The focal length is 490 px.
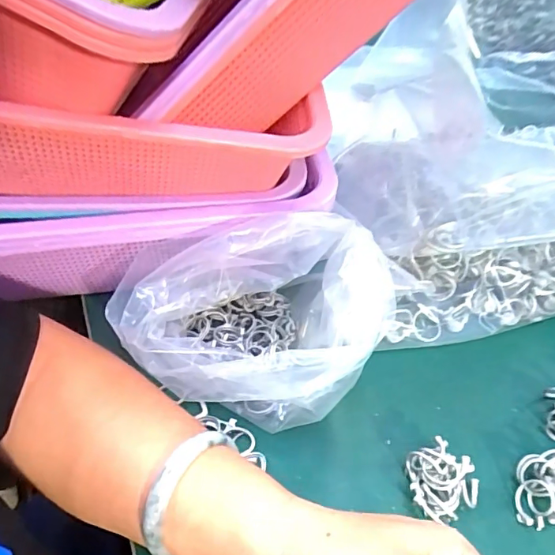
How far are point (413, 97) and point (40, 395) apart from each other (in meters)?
0.41

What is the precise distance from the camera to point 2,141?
277 millimetres

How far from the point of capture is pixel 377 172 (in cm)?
48.7

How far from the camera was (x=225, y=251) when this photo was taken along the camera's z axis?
30.9cm

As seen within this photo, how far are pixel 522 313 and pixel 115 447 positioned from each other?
0.32m

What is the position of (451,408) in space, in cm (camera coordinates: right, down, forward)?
(12.1, 9.4, 33.7)

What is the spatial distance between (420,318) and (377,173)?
168 mm

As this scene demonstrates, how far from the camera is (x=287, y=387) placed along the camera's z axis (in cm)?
28.2

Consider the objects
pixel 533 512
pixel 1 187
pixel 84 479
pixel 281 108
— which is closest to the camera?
pixel 84 479

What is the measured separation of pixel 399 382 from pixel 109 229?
0.22 meters

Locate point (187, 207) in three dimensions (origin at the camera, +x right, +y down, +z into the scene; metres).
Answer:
(-0.059, -0.042, 0.325)

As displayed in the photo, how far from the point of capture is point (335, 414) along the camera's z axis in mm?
322

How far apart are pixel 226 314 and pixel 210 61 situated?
6.45 inches

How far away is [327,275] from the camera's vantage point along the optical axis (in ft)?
1.01

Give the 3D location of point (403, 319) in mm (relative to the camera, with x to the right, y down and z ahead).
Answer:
(92, 34, 364)

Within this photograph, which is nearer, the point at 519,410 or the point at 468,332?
the point at 519,410

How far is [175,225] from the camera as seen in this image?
0.32 m

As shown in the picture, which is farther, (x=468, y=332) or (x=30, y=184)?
(x=468, y=332)

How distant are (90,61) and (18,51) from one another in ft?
0.12

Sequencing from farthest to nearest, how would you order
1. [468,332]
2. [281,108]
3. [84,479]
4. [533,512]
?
[468,332] → [281,108] → [533,512] → [84,479]

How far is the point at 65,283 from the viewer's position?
355 mm

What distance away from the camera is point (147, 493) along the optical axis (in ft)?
0.68
